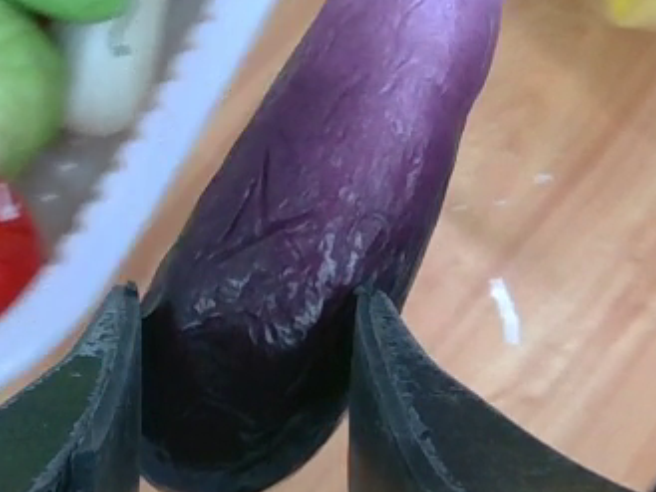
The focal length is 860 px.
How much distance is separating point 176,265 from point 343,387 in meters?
0.034

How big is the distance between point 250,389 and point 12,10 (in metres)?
0.243

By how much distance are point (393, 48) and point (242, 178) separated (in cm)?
3.7

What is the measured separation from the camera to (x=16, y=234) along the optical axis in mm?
295

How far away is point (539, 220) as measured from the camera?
0.452 meters

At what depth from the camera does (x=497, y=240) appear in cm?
44.7

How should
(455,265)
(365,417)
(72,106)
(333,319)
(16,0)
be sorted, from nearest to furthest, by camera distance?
(365,417), (333,319), (16,0), (72,106), (455,265)

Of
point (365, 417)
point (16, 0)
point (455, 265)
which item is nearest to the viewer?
point (365, 417)

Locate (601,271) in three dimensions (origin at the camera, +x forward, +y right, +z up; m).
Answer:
(0.454, 0.139, -0.013)

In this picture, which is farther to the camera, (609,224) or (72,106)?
(609,224)

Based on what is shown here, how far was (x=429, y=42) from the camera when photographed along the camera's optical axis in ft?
0.515

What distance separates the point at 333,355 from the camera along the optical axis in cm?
13.9

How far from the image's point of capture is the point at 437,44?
0.518 ft

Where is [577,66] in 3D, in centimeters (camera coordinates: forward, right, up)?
(46.6, 13.2, 9.6)

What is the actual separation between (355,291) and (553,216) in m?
0.334

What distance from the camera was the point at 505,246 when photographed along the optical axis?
0.447 m

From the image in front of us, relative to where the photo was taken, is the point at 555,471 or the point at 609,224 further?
the point at 609,224

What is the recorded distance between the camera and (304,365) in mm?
135

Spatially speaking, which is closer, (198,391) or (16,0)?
(198,391)

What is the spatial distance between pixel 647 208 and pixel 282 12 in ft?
0.708

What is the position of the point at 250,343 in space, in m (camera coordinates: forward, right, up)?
(0.132, -0.012, -0.015)

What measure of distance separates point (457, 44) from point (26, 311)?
166mm

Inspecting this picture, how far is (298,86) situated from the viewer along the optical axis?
15.5 centimetres
